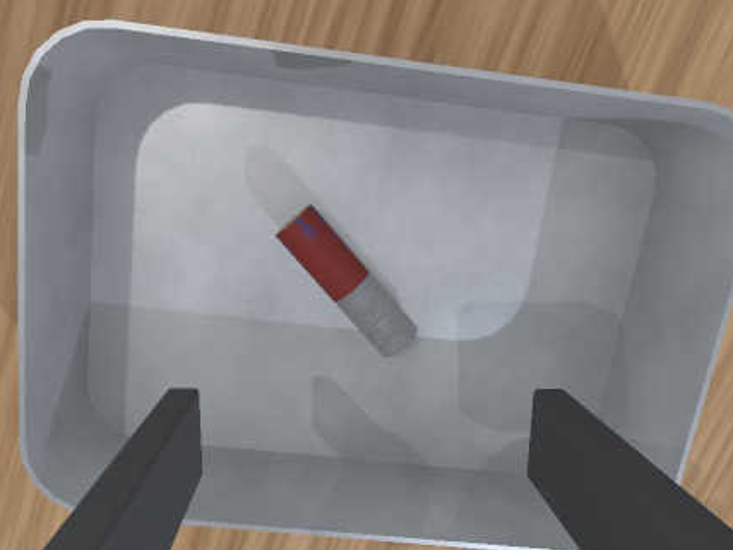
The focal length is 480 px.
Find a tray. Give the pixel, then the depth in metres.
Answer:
(437,206), 0.196 metres

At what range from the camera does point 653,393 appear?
0.194m

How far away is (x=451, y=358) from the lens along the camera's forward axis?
21.0 cm

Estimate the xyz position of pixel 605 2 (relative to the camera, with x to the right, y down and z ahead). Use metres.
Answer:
(0.090, -0.104, 0.191)

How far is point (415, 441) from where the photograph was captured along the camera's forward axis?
8.51 inches

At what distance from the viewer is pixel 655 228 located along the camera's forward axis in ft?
0.666

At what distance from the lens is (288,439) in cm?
20.9

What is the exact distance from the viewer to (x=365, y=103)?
0.185 m

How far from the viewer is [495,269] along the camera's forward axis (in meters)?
0.205

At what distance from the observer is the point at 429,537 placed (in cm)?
17.4

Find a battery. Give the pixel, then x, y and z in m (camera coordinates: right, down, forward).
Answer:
(346, 281), at (-0.008, 0.003, 0.179)
